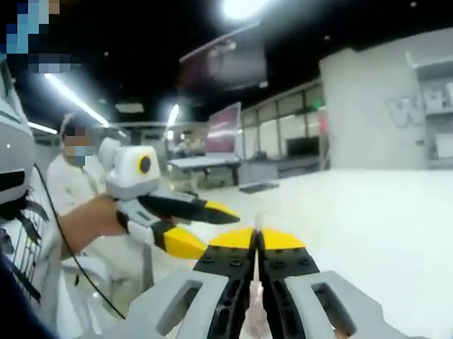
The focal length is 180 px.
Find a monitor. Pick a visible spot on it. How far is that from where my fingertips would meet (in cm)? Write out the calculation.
Where the fingertips would meet: pixel (266, 219), depth ≈ 12.8 cm
Monitor: pixel (222, 124), depth ≈ 86.1 cm
Forward = object depth − fingertip depth = 86.1 − 12.8 = 73.3 cm
Right of the fingertips ≈ -15.8 cm
Down from the fingertips ≈ -17.6 cm
Straight-line distance = √(forward² + right² + down²) = √(73.3² + (-15.8)² + (-17.6)²) = 77.0 cm
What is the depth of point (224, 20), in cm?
191.4
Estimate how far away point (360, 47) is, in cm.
230.9
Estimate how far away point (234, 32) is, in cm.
73.8
